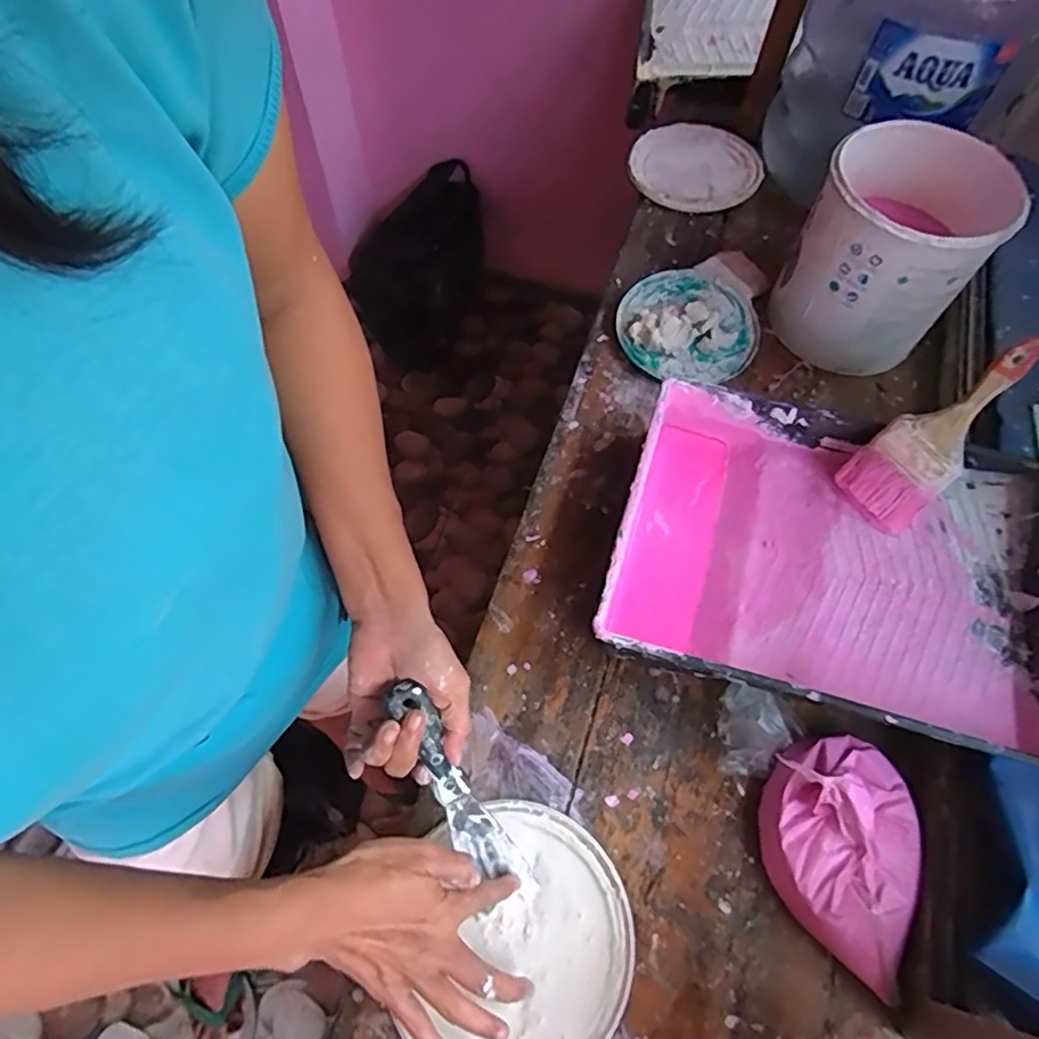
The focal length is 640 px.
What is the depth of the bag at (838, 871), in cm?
47.8
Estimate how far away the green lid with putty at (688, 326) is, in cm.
73.1
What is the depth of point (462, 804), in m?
0.44
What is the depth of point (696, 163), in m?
0.87
